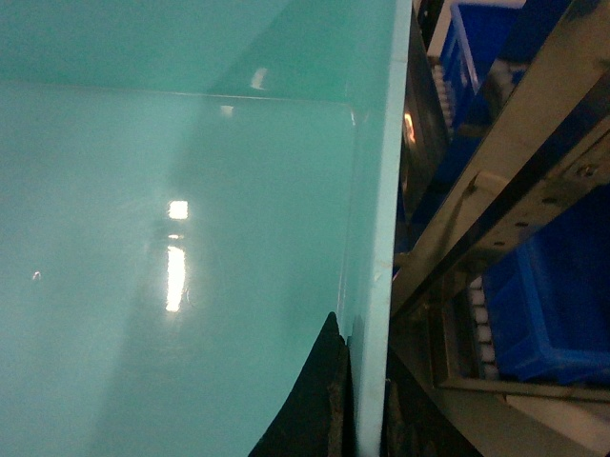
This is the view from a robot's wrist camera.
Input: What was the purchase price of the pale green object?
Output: The price of the pale green object cannot be determined from the photograph.
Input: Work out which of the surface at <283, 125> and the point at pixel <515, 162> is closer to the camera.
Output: The surface at <283, 125>
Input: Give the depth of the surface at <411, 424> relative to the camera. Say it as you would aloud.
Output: Six centimetres
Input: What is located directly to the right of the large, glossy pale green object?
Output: A metal frame
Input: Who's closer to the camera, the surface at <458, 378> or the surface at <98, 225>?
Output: The surface at <98, 225>
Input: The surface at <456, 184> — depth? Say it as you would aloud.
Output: Thirty-two centimetres
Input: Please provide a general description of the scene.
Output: A large, glossy, pale green object with bright reflections fills most of the left side of the view, and a black pointed item lies at its lower edge. On the right, there is a metal frame with blue plastic items beside it. The right side of the scene is comparatively dim.
